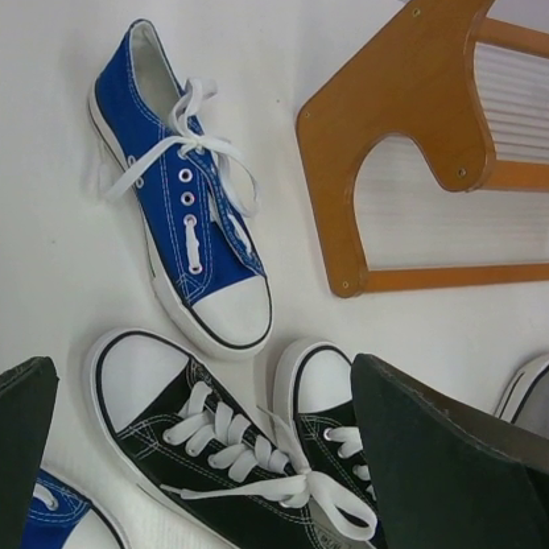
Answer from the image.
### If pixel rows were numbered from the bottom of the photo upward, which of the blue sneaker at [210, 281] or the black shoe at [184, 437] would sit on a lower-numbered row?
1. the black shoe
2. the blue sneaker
1.

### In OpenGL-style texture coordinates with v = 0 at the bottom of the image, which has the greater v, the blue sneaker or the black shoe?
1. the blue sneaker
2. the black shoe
1.

